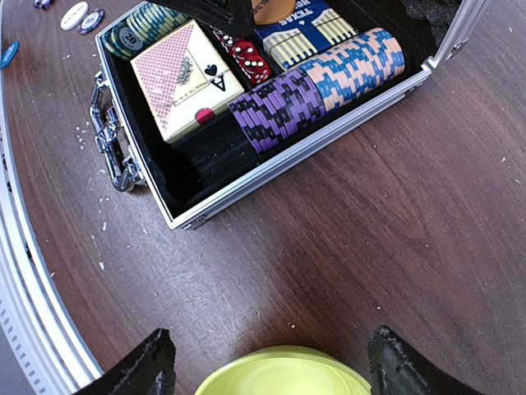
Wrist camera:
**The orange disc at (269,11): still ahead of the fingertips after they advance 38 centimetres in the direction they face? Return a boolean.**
false

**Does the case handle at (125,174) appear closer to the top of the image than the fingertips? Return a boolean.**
true

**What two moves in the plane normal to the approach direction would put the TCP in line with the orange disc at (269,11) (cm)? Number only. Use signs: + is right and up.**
-0.1, +14.3

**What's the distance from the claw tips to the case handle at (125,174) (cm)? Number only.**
15.5

